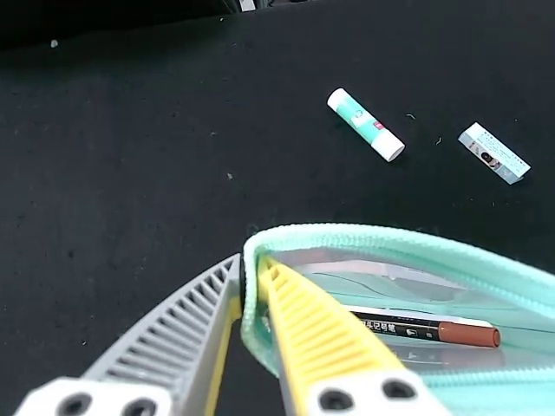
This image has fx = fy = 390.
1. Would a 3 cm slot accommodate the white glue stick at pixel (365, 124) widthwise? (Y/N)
Y.
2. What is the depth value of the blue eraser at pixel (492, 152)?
0.290 m.
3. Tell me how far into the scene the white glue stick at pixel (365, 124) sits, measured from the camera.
0.296 m.
